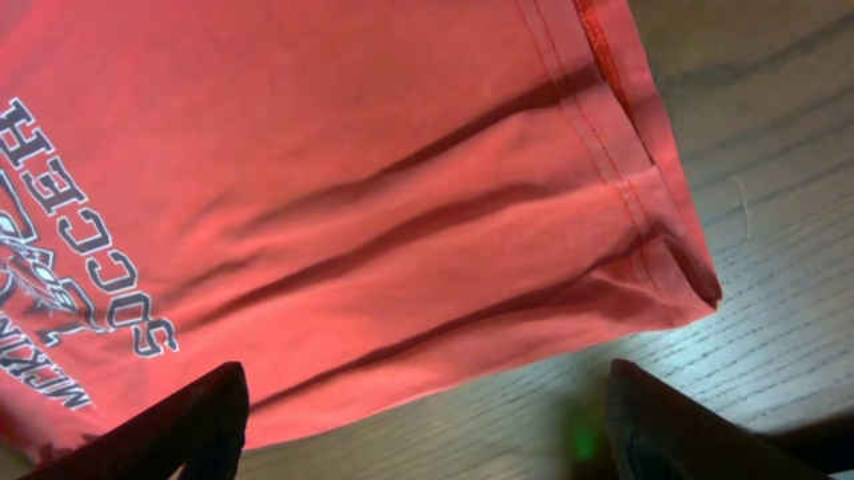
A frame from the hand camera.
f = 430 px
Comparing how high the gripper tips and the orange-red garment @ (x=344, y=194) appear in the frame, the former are lower.
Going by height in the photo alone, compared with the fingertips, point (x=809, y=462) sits lower.
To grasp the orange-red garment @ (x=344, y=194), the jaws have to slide left.
